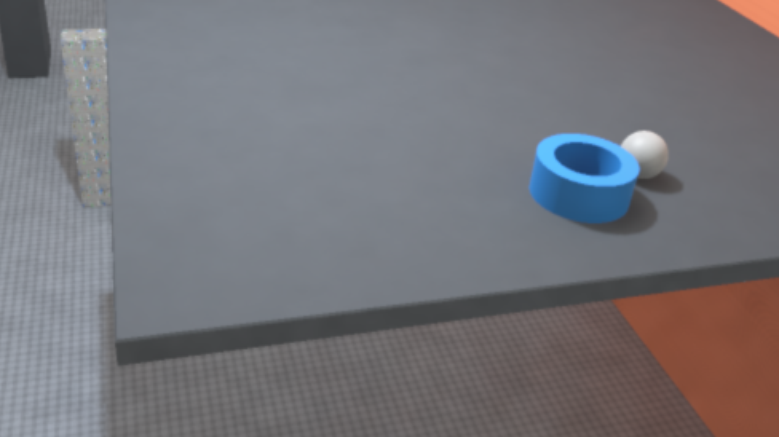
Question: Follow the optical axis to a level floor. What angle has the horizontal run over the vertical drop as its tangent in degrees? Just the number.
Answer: 56

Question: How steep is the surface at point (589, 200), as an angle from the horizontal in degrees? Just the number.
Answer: 90

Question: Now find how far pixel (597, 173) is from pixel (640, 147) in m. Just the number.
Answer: 0.057

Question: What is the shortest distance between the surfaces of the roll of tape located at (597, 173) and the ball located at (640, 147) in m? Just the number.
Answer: 0.014

